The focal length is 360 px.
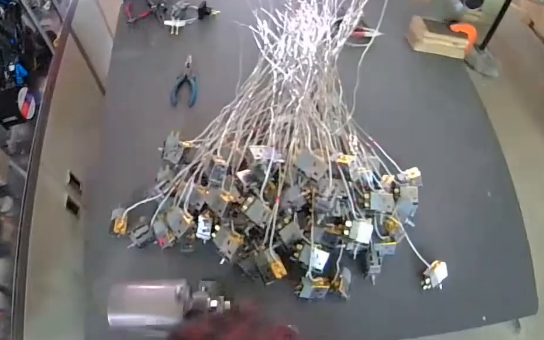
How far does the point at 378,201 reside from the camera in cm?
58.9

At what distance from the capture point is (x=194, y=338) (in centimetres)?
30.7

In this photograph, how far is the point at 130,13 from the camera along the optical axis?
93.2 cm

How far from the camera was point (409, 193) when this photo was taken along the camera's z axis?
668mm

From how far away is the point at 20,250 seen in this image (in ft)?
2.225

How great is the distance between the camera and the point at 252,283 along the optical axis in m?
0.599

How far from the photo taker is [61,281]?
0.873m

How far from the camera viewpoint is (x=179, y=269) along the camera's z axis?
60.8 centimetres

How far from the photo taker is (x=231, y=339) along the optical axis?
288mm
